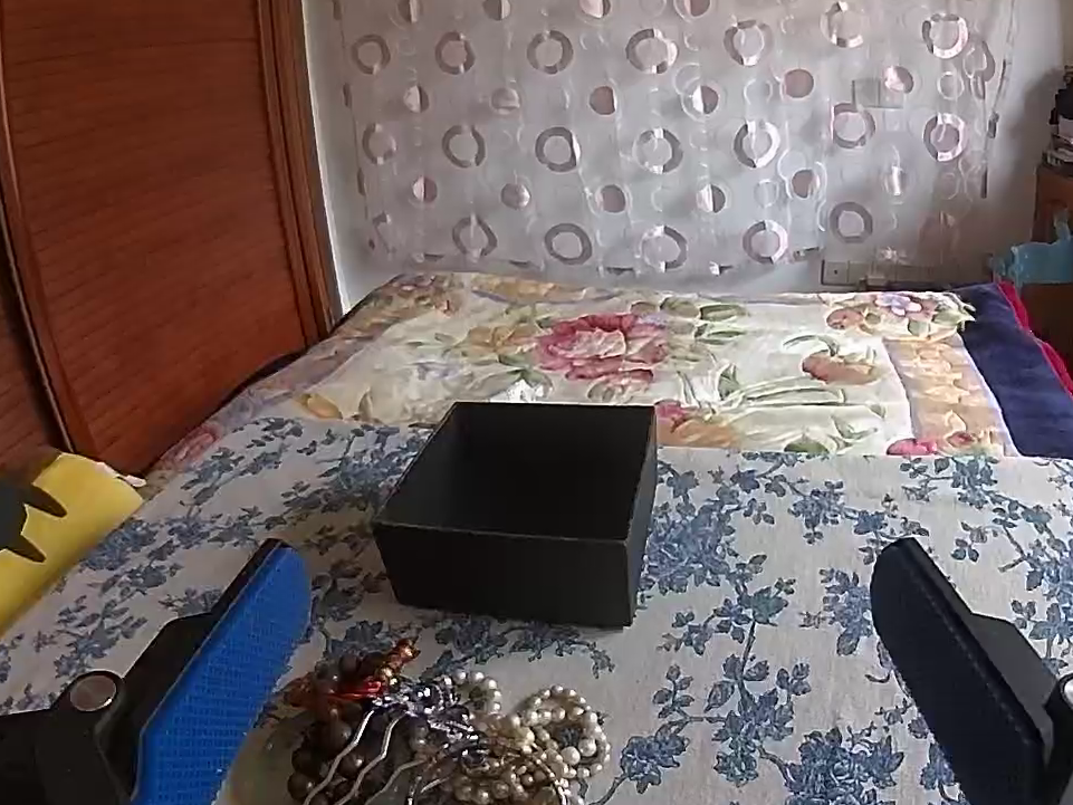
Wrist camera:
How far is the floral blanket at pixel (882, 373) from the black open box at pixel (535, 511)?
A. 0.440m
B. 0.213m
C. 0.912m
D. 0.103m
C
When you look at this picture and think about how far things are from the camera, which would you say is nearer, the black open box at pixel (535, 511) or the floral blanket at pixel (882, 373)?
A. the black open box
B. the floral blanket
A
